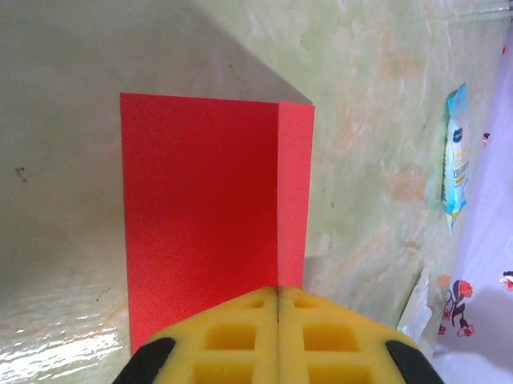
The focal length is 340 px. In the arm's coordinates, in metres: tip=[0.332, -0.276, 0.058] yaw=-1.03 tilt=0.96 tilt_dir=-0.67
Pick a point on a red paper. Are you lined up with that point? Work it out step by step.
Red paper: at (216, 169)
Spot straight below the gripper: (190, 247)
Offset right in the picture ≈ 0.012 m
Offset up in the picture ≈ 0.027 m
Picture right, in the arm's axes = (cos(yaw), sin(yaw)) = (cos(-1.03), sin(-1.03)) = (0.515, -0.857)
Picture up, in the arm's axes = (-sin(yaw), cos(yaw)) = (0.857, 0.515)
Move = offset right × picture right + offset up × picture up = 0.012 × (0.515, -0.857) + 0.027 × (0.857, 0.515) = (0.029, 0.004) m
New position = tip + move = (0.332, -0.276) + (0.029, 0.004) = (0.361, -0.272) m
Distance to move = √(0.029² + 0.004²) = 0.029 m
Lined up (within 0.02 m)? 0.029 ≥ 0.02, so no
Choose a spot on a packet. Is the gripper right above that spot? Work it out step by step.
Packet: at (456, 157)
Spot straight below the gripper: (190, 247)
Offset right in the picture ≈ 0.374 m
Offset up in the picture ≈ -0.010 m, after correcting for the viewing angle (in raw pixels, the point is above the landing spot)
Picture right, in the arm's axes = (cos(yaw), sin(yaw)) = (cos(-1.03), sin(-1.03)) = (0.515, -0.857)
Picture up, in the arm's axes = (-sin(yaw), cos(yaw)) = (0.857, 0.515)
Move = offset right × picture right + offset up × picture up = 0.374 × (0.515, -0.857) + (-0.010) × (0.857, 0.515) = (0.184, -0.326) m
New position = tip + move = (0.332, -0.276) + (0.184, -0.326) = (0.516, -0.602) m
Distance to move = √(0.184² + (-0.326)²) = 0.374 m
Lined up (within 0.02 m)? 0.374 ≥ 0.02, so no
